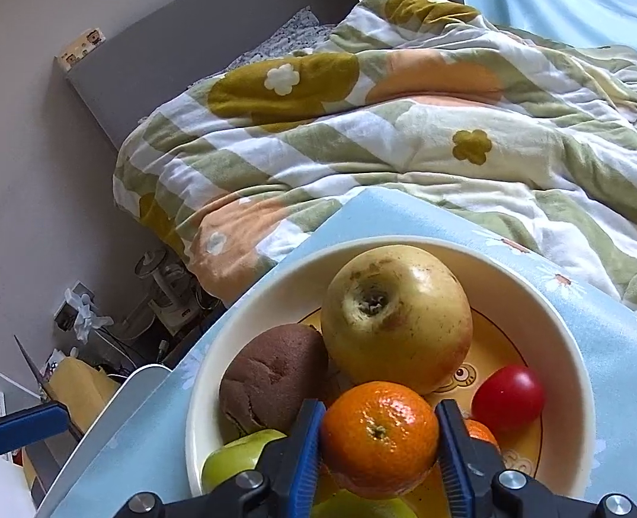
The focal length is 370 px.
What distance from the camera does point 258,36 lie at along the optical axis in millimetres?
1069

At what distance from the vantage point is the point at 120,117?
90.2cm

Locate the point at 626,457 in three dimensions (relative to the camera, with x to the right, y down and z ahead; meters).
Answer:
(0.153, 0.095, 0.112)

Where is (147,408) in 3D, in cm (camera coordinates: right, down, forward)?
(-12.3, 9.6, 21.7)

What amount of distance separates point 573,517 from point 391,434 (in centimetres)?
5.3

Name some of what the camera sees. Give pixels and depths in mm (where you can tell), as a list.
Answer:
- yellow apple (396,318): 138 mm
- small orange (479,432)
- cream bowl (565,365): 130 mm
- orange mandarin (379,438): 88 mm
- brown fruit (272,383): 166 mm
- flowered quilt (493,152): 513 mm

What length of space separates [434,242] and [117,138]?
104.8 cm

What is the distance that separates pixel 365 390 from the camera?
10.3 centimetres

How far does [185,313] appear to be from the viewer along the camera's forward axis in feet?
3.76

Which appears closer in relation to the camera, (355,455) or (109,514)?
(355,455)

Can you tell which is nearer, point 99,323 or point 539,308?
point 539,308

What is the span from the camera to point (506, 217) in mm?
426

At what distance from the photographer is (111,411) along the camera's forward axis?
0.20 metres

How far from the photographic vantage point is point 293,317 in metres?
0.22

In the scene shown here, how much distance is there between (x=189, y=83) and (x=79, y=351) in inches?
37.07

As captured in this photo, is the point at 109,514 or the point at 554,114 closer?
the point at 109,514

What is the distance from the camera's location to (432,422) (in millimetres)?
92

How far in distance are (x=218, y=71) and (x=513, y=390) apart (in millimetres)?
1203
